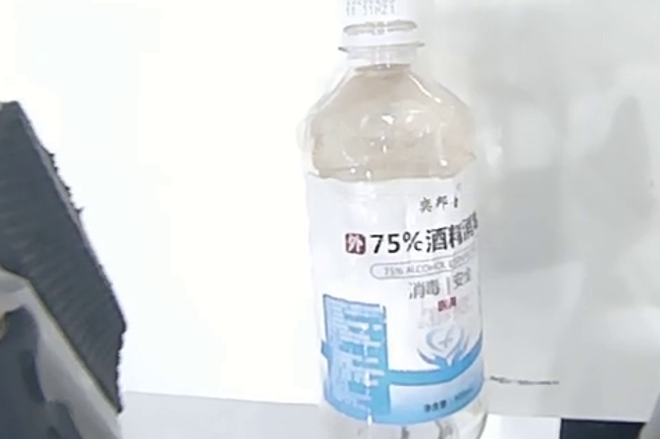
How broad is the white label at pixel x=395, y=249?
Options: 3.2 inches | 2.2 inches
2.2 inches

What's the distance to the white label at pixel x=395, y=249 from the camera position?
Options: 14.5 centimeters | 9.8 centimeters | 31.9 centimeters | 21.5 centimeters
21.5 centimeters

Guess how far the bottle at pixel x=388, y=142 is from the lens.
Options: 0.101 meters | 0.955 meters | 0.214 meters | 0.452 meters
0.214 meters

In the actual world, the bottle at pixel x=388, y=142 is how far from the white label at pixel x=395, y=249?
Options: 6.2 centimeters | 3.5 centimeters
3.5 centimeters

